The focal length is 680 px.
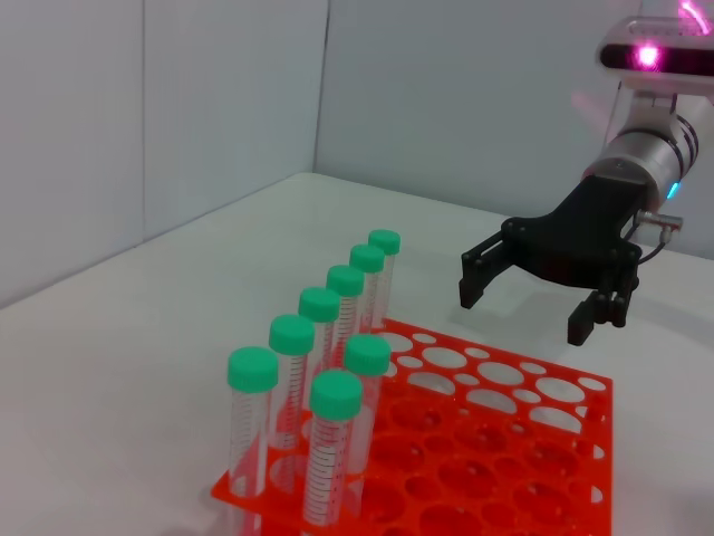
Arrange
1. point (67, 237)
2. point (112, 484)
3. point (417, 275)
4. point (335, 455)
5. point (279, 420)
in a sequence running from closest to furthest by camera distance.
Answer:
point (335, 455)
point (279, 420)
point (112, 484)
point (67, 237)
point (417, 275)

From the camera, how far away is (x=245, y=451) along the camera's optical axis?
0.966ft

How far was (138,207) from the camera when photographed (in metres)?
0.653

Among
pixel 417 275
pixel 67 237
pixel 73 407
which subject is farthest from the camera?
pixel 417 275

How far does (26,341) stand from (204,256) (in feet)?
0.684

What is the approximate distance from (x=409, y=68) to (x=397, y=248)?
21.21 inches

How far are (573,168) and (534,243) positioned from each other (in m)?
0.432

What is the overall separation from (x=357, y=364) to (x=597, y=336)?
15.24 inches

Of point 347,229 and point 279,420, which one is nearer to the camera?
point 279,420

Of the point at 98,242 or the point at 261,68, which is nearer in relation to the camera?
the point at 98,242

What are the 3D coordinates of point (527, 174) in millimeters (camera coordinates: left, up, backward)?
(-237, 128, -908)

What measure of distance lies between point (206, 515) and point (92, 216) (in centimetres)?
32.7

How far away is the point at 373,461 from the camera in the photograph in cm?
34.0

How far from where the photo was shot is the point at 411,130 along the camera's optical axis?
0.942 m

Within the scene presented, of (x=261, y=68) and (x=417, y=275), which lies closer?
(x=417, y=275)

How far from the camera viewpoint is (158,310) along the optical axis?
55.6cm

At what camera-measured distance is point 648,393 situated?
0.541m

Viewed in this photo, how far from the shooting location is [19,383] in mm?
445

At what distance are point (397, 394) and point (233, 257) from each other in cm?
32.9

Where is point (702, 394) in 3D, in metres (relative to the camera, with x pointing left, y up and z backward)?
(-0.283, -0.100, -0.550)

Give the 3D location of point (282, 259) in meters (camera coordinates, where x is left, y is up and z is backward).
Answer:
(0.067, 0.011, -0.686)

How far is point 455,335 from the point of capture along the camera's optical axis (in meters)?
0.586

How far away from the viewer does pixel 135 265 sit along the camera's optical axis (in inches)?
24.75
